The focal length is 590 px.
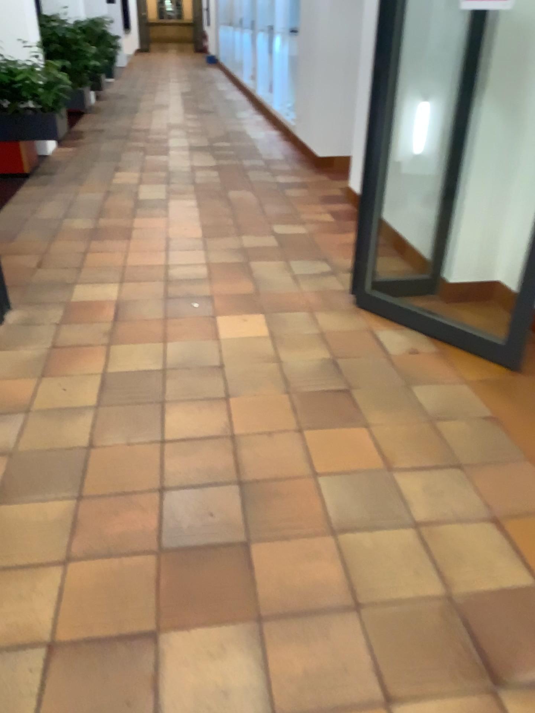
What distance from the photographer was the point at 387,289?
3.13m

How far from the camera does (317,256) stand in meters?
3.78

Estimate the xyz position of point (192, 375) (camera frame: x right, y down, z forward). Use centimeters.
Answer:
(-31, 12, 249)

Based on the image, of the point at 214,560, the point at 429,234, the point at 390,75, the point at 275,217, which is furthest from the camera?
the point at 275,217

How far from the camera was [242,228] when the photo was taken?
4.22m

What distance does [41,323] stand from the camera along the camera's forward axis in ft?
9.55

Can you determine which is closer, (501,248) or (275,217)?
(501,248)

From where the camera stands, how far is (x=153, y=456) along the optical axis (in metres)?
2.04

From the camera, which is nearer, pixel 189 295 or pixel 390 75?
pixel 390 75

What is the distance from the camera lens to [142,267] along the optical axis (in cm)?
357

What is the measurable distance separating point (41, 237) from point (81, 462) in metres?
2.55

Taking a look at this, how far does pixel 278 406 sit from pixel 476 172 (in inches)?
61.3

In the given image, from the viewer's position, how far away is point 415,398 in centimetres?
236

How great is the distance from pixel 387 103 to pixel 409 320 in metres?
1.02

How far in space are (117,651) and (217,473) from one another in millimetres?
672

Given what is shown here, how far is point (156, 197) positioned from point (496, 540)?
13.0 feet

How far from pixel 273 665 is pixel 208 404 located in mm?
1105

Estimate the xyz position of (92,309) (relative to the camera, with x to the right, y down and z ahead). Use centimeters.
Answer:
(-91, -21, 306)

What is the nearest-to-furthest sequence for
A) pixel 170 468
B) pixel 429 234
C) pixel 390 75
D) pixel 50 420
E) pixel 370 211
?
1. pixel 170 468
2. pixel 50 420
3. pixel 390 75
4. pixel 370 211
5. pixel 429 234

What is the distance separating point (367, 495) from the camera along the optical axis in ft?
6.15

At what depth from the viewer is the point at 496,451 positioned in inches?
81.8

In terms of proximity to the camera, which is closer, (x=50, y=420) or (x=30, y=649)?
(x=30, y=649)

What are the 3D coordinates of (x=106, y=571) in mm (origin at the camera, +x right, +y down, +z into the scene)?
(-440, 610, 1609)
